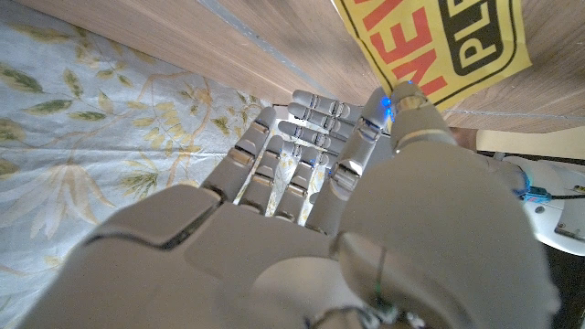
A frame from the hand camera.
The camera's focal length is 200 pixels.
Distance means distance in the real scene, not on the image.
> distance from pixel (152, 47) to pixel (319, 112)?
Approximately 11.8 inches
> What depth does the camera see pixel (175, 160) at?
Approximately 16.1 inches
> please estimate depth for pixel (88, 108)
Approximately 12.1 inches
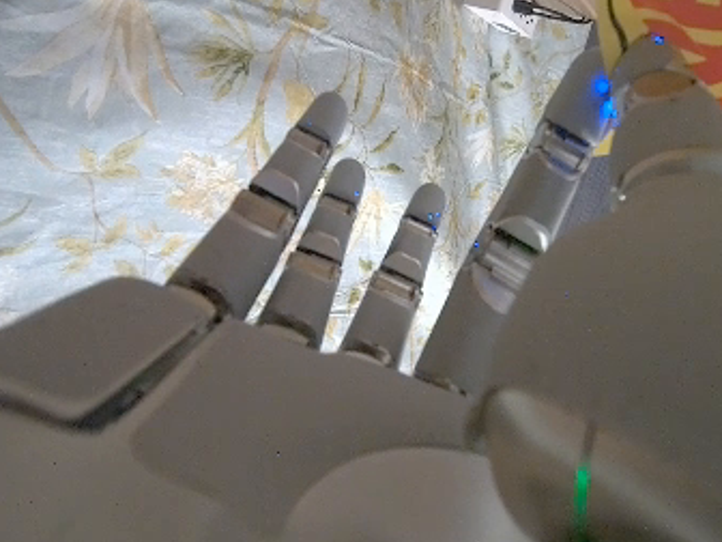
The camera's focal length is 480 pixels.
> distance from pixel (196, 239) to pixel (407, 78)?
Approximately 13.0 inches
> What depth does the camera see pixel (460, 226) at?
Approximately 34.1 inches
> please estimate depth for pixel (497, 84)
Approximately 34.0 inches
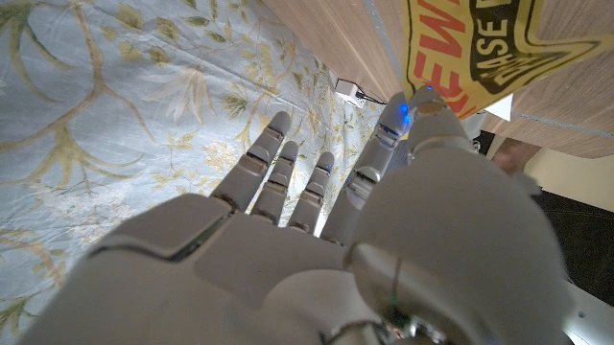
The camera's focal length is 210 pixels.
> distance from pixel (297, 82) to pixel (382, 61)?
Approximately 8.8 inches
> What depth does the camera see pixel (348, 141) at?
Approximately 38.4 inches
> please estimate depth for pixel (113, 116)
Approximately 13.5 inches
